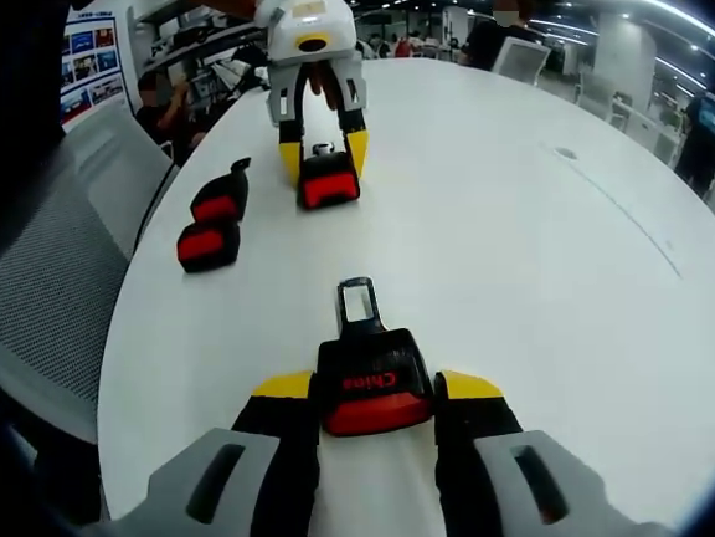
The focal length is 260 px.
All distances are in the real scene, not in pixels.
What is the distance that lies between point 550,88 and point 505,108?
3700mm

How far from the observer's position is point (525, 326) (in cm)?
13.2

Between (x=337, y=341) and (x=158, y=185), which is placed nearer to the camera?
(x=337, y=341)

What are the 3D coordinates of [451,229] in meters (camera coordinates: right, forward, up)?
(0.072, 0.191, 0.030)

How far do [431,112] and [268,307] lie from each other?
424 millimetres

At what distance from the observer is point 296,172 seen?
0.241 metres

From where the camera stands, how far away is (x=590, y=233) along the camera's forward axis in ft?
0.569

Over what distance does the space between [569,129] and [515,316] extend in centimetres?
53.9

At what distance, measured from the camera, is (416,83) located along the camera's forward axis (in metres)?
0.598

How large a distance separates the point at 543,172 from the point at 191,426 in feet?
1.331

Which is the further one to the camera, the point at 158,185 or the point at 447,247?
the point at 158,185

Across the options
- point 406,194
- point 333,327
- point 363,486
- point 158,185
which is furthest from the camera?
point 158,185

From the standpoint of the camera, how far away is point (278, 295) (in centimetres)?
16.7

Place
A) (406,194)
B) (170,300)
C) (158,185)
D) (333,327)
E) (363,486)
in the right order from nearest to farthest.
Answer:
(363,486)
(333,327)
(170,300)
(406,194)
(158,185)

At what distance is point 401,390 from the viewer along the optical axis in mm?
100

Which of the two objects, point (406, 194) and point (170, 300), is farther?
point (406, 194)

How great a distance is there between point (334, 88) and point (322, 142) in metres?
0.107

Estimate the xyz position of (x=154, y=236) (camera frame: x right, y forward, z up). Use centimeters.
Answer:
(-23.6, 23.6, 3.4)

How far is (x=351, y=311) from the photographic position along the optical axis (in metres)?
0.151

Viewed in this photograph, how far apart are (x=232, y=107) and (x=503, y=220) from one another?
0.883 m

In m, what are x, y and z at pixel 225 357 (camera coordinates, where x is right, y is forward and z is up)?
(-0.081, 0.139, -0.054)

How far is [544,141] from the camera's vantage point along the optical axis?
31.1cm

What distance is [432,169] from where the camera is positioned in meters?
0.252
